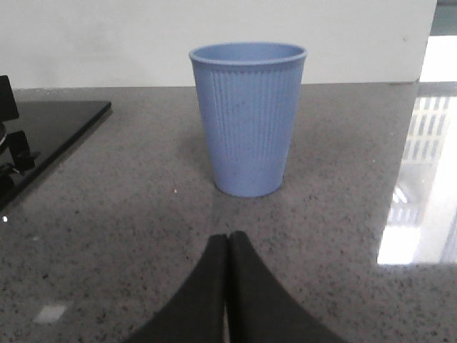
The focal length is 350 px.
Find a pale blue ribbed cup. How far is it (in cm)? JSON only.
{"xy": [246, 81], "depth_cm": 21.9}
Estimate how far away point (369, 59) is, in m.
0.550
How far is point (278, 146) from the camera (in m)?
0.254
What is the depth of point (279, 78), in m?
0.222
